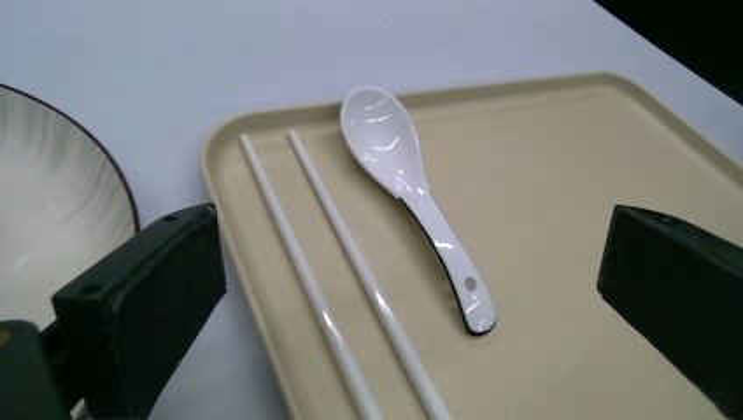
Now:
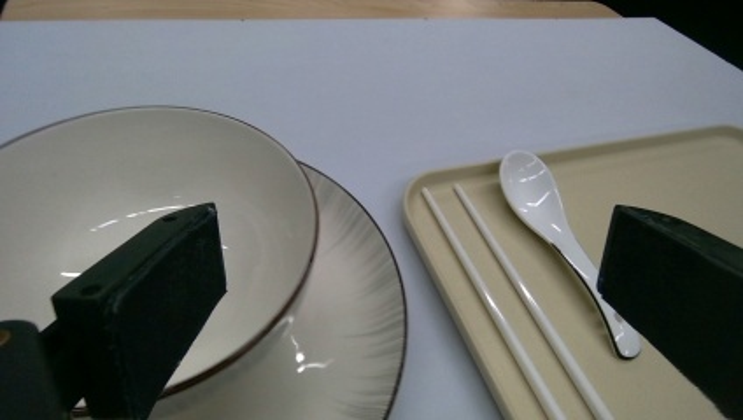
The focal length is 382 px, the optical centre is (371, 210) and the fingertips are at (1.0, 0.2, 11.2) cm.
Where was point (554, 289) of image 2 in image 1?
[399, 255]
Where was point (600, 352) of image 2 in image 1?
[447, 330]
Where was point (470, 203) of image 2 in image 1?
[305, 154]
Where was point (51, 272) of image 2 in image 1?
out of view
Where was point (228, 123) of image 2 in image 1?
out of view
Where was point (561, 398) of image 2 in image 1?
[388, 395]
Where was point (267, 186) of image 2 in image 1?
out of view
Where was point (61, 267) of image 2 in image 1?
out of view
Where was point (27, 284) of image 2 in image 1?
out of view
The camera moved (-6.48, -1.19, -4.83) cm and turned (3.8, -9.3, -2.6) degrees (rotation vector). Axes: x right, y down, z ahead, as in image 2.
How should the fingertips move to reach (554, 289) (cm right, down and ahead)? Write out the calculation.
In image 1: (399, 255)
Lens distortion: small
Without the rotation = (399, 255) rotated by (-3.8, 9.3, 2.6) degrees = (461, 285)
Parallax in x = 461 − 554 = -93 px
Pixels from centre = 461 − 371 = 90 px
Depth = (focal length × move right − pixels from centre × move ahead) / parallax = (382 × (-6.48) − 90 × (-4.83)) / (-93) = (-2475.36 − (-434.7)) / (-93) = -2040.66 / (-93) = 21.9 cm
Right of the camera = (x − centre x) × depth / focal length = (554 − 371) × 21.9 / 382 = 10.5 cm
Down from the camera = (y − centre y) × depth / focal length = (289 − 210) × 21.9 / 382 = 4.5 cm
Offset = (right, down, depth) − fingertips = (10.5, 4.5, 21.9) − (1.0, 0.2, 11.2) = (9.5, 4.3, 10.7) cm
Is that point where the fingertips would close? no
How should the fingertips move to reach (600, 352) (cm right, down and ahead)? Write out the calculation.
In image 1: (447, 330)
Lens distortion: small
Without the rotation = (447, 330) rotated by (-3.8, 9.3, 2.6) degrees = (510, 370)
Parallax in x = 510 − 600 = -90 px
Pixels from centre = 510 − 371 = 139 px
Depth = (focal length × move right − pixels from centre × move ahead) / parallax = (382 × (-6.48) − 139 × (-4.83)) / (-90) = (-2475.36 − (-671.37)) / (-90) = -1803.99 / (-90) = 20.0 cm
Right of the camera ≈ 12.1 cm
Down from the camera ≈ 7.6 cm
Offset = (right, down, depth) − fingertips = (12.1, 7.6, 20.0) − (1.0, 0.2, 11.2) = (11.1, 7.4, 8.8) cm
Is that point where the fingertips would close? no
